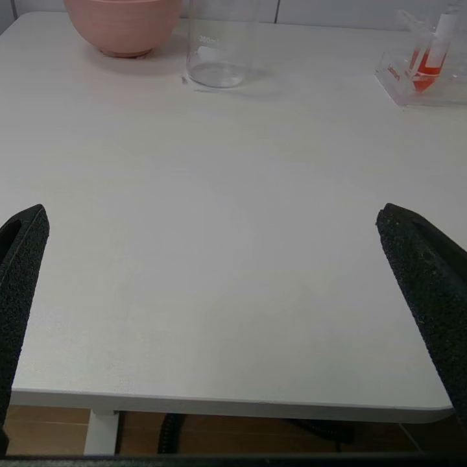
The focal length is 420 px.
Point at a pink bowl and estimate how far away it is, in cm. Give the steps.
Position in the image: (126, 26)
Opposite edges: (76, 28), (173, 28)
Size in the image = 173 - 76 = 97 px
Actual size ~ 11.4 cm
Distance from the camera = focal length * actual size / size in the image = 420 * 11.4 / 97 = 49.4 cm
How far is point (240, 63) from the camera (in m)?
0.449
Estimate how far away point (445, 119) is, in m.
0.423
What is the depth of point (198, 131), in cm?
39.6
